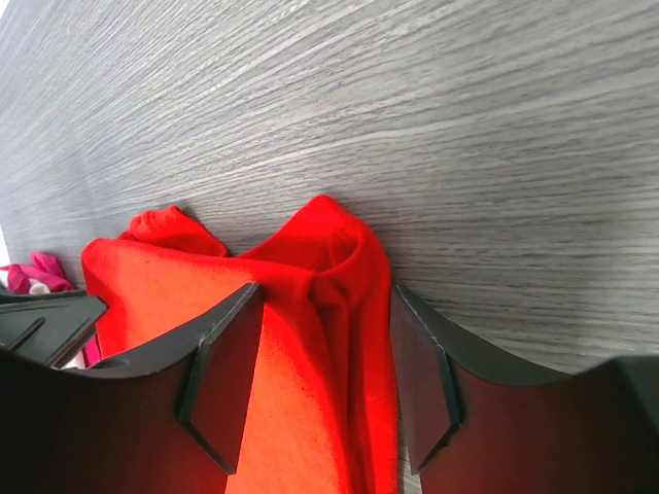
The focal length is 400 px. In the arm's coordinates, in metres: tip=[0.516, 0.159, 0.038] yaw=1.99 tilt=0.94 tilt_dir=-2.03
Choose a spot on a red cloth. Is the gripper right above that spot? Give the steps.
Red cloth: at (319, 436)
Spot straight below the gripper: (323, 295)
Error right in the image ≈ 0.006 m
Error up in the image ≈ -0.053 m
Image right, in the arm's axes = (cos(yaw), sin(yaw)) = (cos(1.99), sin(1.99)) = (-0.407, 0.913)
Image up, in the arm's axes = (-sin(yaw), cos(yaw)) = (-0.913, -0.407)
Move = error right × image right + error up × image up = 0.006 × (-0.407, 0.913) + (-0.053) × (-0.913, -0.407) = (0.046, 0.027) m
New position = tip + move = (0.516, 0.159) + (0.046, 0.027) = (0.562, 0.186) m
Distance to move = √(0.046² + 0.027²) = 0.053 m
Lined up (within 0.02 m)? 0.053 ≥ 0.02, so no
